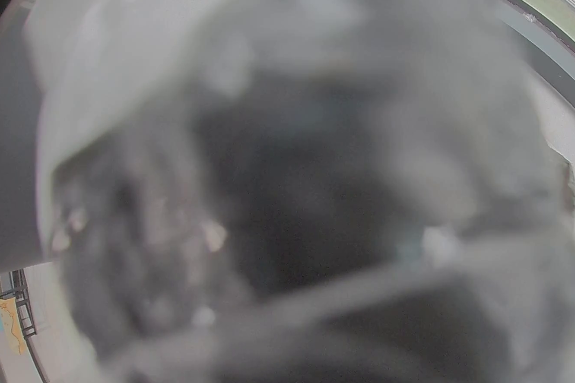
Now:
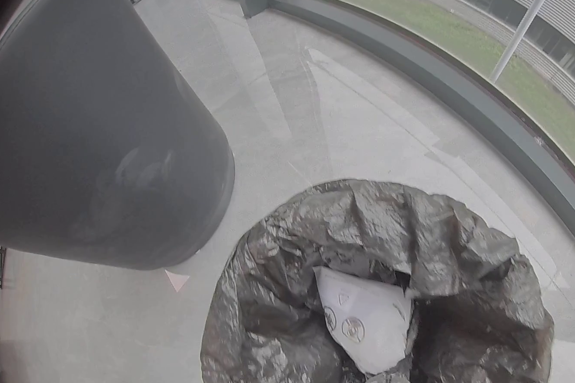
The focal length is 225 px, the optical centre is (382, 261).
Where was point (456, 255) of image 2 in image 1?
moved
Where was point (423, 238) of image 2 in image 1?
moved
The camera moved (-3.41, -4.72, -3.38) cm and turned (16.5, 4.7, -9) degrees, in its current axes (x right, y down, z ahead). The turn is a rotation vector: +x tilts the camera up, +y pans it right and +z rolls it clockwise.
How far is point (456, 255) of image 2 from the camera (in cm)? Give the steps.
In image 1: it moved, so can't triangulate
Depth by eye ≈ 12.1 cm
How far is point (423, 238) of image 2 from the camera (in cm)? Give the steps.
In image 1: it moved, so can't triangulate
Depth by eye ≈ 11.6 cm
